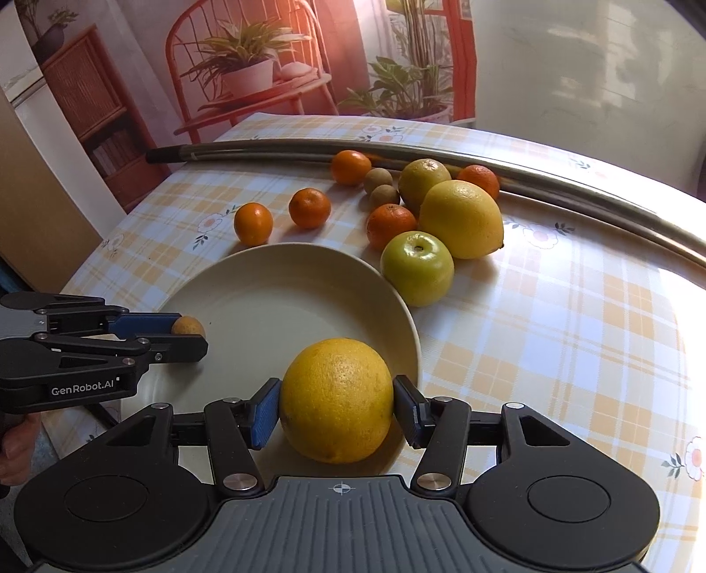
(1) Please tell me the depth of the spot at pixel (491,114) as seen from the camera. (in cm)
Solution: 104 centimetres
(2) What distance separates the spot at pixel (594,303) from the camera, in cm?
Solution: 18 centimetres
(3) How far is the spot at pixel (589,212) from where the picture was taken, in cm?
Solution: 22 centimetres
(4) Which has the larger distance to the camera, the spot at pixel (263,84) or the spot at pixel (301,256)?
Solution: the spot at pixel (263,84)
